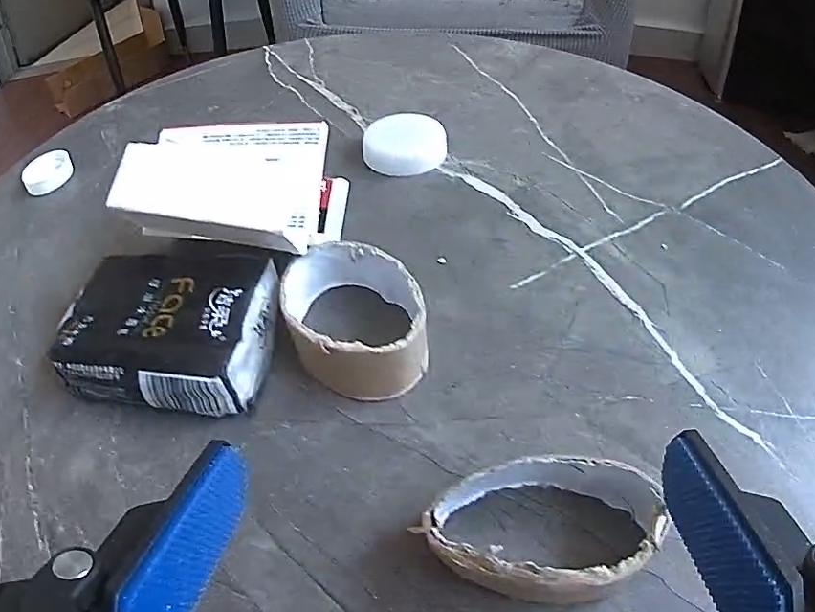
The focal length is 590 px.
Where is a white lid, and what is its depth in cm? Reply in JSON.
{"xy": [404, 145], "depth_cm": 26.1}
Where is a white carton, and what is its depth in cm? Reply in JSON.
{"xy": [225, 192], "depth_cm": 17.6}
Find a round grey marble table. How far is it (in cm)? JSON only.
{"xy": [741, 303], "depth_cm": 20.4}
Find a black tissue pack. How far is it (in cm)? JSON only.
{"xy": [167, 336], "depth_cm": 16.8}
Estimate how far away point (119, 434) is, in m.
0.166
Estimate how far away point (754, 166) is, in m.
0.271
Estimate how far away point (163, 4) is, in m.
1.550
